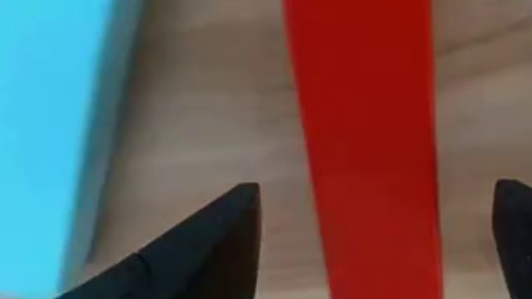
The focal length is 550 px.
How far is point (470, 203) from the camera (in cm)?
13.8
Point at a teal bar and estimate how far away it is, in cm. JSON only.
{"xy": [34, 73], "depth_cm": 10.4}
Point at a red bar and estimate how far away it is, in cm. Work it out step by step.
Position in the image: (362, 125)
Edges: (306, 143), (435, 138)
Apparent span = sqrt((435 - 306)^2 + (143 - 138)^2) = 129 px
True span ≈ 2.4 cm
Distance = focal length * true span / apparent span = 550 * 2.4 / 129 = 10.2 cm
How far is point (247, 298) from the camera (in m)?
0.094
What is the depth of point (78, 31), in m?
0.101
